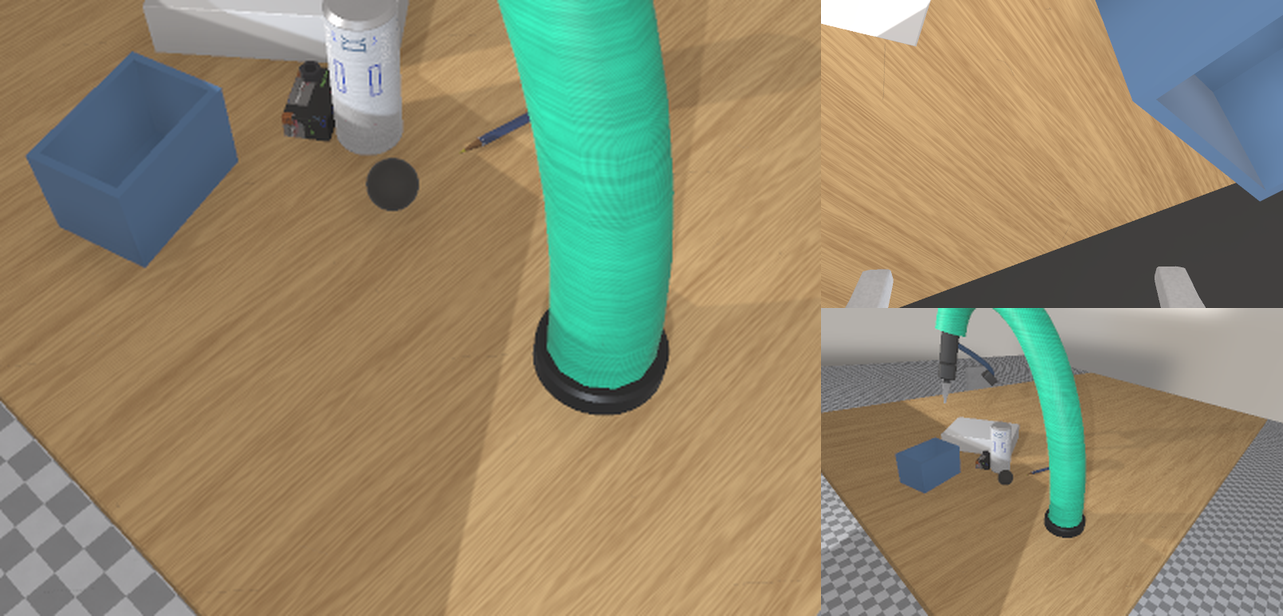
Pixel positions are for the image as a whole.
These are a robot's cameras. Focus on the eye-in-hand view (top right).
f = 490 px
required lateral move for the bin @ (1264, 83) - Right.
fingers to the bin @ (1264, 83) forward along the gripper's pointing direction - 170 millimetres.
